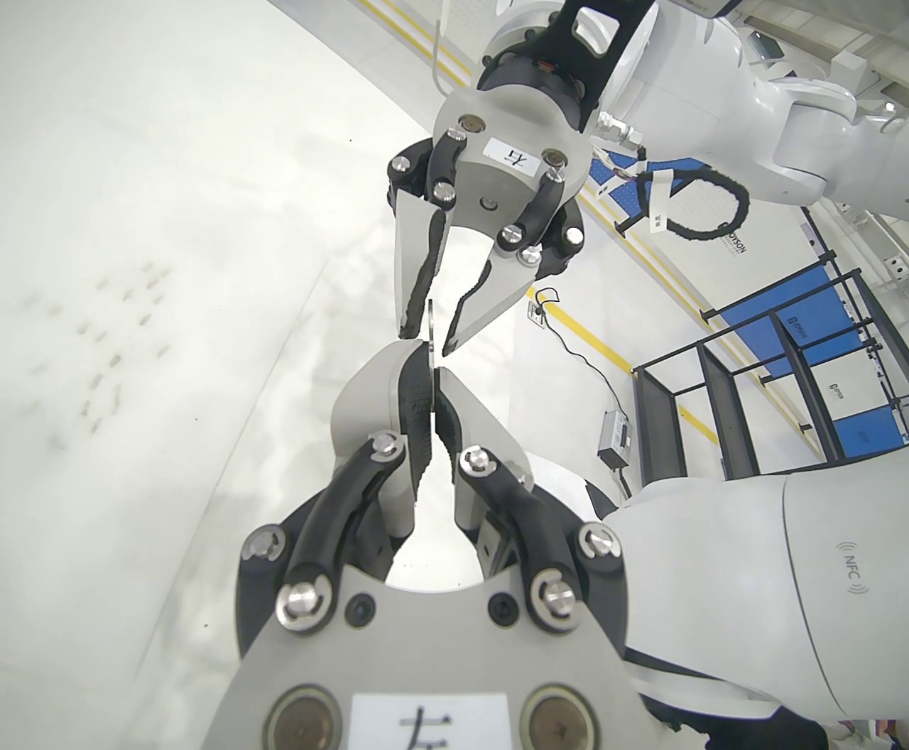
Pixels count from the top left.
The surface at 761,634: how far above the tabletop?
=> Around 5.2 inches
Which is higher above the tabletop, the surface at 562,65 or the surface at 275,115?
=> The surface at 562,65
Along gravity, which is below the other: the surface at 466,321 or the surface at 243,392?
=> The surface at 243,392
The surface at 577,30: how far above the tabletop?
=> Around 8.9 inches
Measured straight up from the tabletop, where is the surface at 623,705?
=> Around 7.9 inches
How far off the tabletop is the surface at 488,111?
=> Around 7.2 inches
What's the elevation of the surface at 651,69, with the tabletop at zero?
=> Around 9.5 inches
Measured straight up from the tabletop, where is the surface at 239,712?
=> Around 6.5 inches
